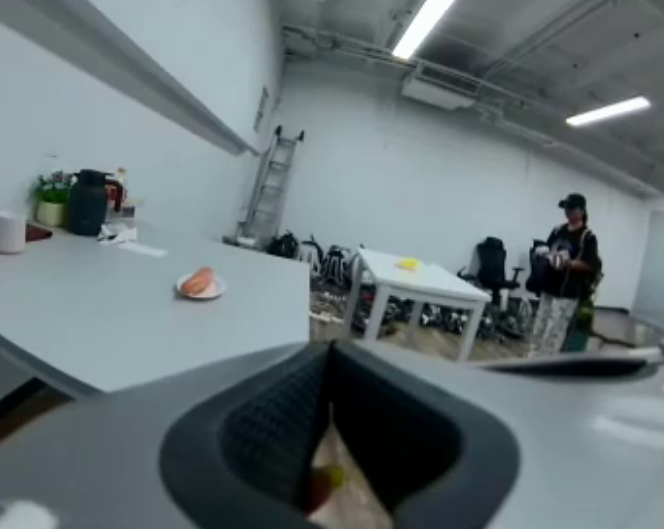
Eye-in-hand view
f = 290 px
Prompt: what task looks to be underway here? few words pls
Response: picking up or placing items on tables

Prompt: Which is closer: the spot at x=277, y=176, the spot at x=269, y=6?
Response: The spot at x=269, y=6, by the look of it.

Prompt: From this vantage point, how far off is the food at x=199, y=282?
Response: The camera is 2.3 feet from the food at x=199, y=282.

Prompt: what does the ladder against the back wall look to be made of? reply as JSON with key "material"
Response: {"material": "metal"}

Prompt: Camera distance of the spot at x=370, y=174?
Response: 12.4 feet or so.

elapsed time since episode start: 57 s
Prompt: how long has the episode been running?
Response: The episode has been running for 57 seconds.

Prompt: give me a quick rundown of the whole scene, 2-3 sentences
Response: A gripper is in the foreground of a white-walled room with strip lights on the ceiling. To the left is a long table with a plant, a dark jug and a small plate holding a pinkish-orange item, and a smaller white table with something yellow on it stands further back. A ladder leans by the back wall, with clutter and black office chairs along it, and a person in a dark cap stands on the right.

